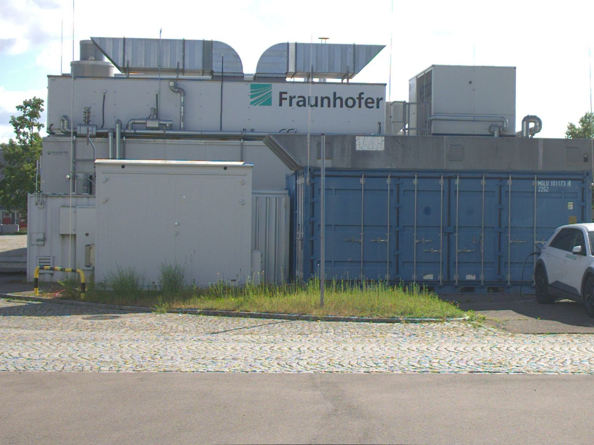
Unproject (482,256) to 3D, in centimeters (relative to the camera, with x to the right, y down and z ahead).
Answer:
(385, 70, 2637)

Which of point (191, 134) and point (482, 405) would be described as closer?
point (482, 405)

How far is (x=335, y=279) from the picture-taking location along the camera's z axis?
22439mm

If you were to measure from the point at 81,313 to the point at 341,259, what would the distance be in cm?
605

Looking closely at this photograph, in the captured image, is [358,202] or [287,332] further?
[358,202]

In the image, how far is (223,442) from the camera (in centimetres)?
861

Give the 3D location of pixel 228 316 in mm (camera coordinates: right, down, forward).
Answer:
(-1157, 1585, 21574)

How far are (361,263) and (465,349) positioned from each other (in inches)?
400

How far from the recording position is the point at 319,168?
1025 inches

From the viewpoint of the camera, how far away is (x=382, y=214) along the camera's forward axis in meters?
26.2

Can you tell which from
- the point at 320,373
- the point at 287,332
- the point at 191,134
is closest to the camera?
the point at 320,373

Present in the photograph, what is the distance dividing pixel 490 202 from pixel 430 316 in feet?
20.1

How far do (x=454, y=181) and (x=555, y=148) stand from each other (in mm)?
2260

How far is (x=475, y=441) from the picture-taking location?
8.87 metres

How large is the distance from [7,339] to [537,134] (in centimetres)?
1773

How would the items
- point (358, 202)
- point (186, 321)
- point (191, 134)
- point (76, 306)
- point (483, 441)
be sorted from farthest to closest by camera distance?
point (191, 134) > point (358, 202) > point (76, 306) > point (186, 321) > point (483, 441)

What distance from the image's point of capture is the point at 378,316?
68.7 feet

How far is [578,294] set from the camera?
23.0m

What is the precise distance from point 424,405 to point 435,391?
1138mm

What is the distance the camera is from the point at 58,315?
22.3 meters

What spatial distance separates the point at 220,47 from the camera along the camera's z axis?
107 feet

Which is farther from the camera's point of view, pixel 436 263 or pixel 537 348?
pixel 436 263

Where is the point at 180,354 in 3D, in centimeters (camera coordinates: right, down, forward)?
(-138, 155, 1509)
